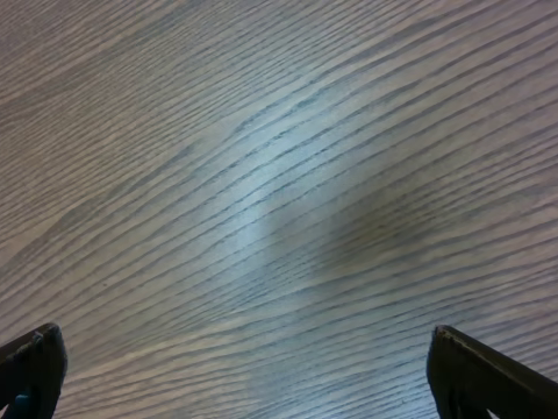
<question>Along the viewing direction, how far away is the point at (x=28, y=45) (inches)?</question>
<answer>Approx. 10.5 inches</answer>
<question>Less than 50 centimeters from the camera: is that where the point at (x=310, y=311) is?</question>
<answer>Yes</answer>
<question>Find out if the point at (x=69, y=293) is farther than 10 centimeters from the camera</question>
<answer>Yes</answer>
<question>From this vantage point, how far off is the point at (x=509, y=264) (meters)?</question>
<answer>Approx. 0.243 meters</answer>
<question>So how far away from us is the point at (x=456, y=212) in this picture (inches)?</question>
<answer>Approx. 9.6 inches</answer>
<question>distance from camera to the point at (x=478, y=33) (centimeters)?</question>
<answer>Approx. 23.1 centimeters</answer>
